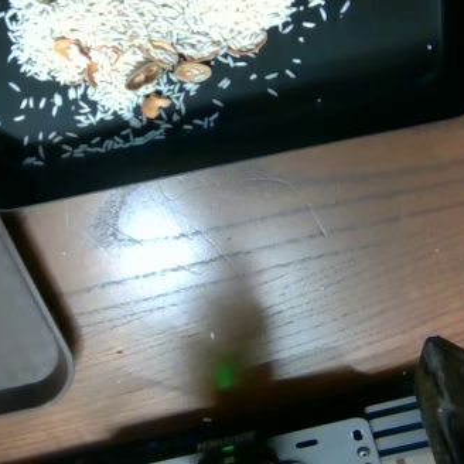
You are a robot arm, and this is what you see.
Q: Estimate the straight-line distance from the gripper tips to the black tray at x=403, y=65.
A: 21.7 centimeters
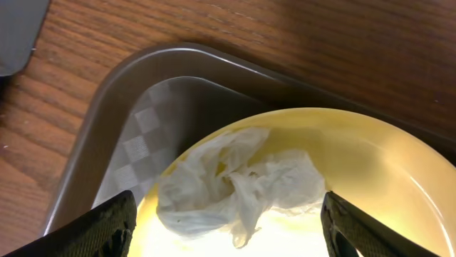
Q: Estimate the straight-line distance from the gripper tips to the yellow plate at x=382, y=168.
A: 8.6 centimeters
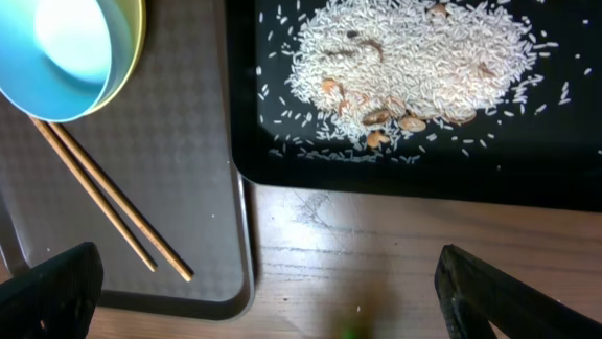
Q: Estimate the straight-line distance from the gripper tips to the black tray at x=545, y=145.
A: 24.6 centimeters
